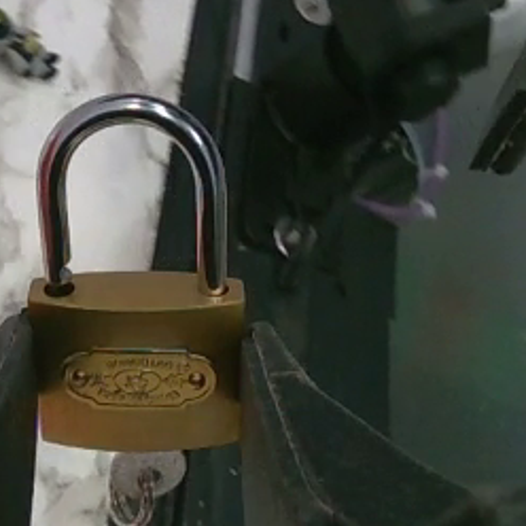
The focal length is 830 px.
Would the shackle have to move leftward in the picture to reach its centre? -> no
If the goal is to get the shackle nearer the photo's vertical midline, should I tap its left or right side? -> left
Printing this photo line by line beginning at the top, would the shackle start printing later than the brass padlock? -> no
